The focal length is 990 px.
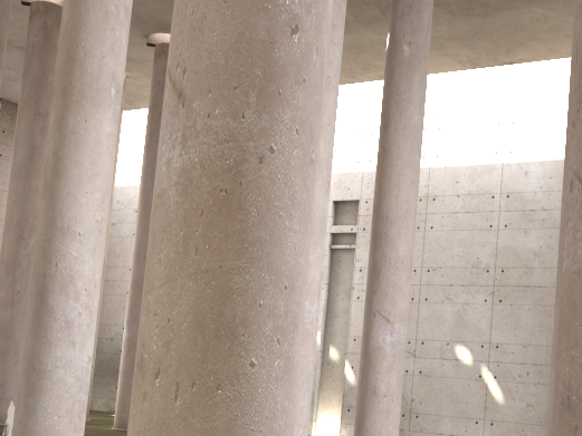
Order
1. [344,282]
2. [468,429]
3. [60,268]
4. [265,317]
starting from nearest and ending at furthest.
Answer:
[265,317] → [60,268] → [468,429] → [344,282]

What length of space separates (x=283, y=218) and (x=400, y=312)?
12897 millimetres

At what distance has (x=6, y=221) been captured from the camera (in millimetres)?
24140

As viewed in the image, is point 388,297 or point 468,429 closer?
point 388,297

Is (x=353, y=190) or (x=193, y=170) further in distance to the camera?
(x=353, y=190)

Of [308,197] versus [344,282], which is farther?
[344,282]

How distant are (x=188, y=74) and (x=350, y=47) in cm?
2212

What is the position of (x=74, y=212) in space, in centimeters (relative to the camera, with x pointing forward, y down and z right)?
(1150, -5, -247)

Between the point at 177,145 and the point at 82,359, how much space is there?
7.16 metres

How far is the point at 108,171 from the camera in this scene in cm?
1185

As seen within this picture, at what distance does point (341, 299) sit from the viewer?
30341 mm

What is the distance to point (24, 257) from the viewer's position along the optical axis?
2397 centimetres

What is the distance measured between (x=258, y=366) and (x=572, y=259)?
97.7 inches

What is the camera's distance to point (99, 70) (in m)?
11.8

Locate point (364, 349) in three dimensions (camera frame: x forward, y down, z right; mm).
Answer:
(17343, 2328, 1302)

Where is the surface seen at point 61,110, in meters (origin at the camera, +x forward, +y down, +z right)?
(11.74, -1.23, -2.64)

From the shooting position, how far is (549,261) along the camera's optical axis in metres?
26.4

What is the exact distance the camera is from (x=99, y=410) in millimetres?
35259

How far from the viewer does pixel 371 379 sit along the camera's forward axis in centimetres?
1710

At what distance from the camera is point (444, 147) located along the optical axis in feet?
95.2

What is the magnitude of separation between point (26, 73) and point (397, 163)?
36.6 ft

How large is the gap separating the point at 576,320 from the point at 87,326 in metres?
6.90

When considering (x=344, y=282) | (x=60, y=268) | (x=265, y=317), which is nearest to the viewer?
(x=265, y=317)
